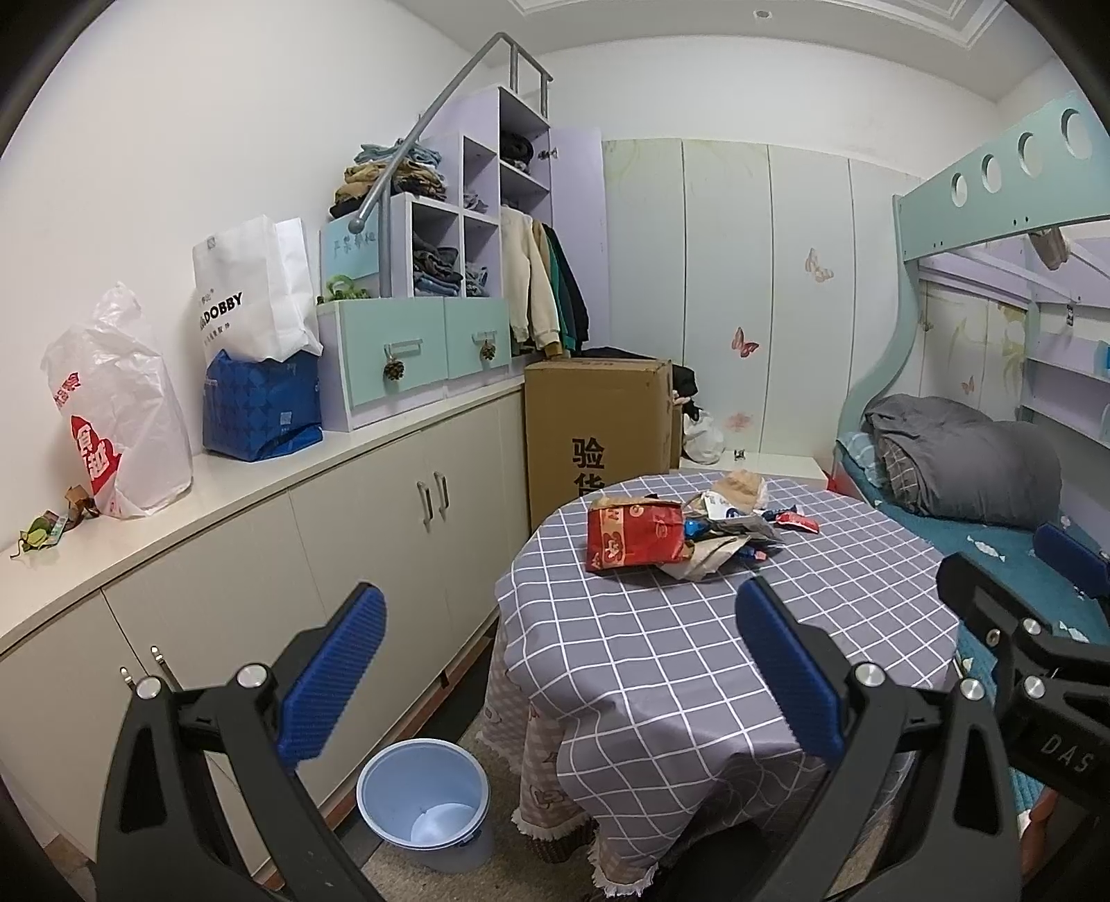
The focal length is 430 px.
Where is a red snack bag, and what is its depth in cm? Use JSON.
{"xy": [626, 531], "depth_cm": 44.8}
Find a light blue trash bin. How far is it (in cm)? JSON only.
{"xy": [422, 790], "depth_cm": 67.8}
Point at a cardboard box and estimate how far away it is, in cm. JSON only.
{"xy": [599, 421], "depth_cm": 130.1}
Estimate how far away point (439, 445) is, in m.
1.012
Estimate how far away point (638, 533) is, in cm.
44.2
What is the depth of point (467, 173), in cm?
126.8
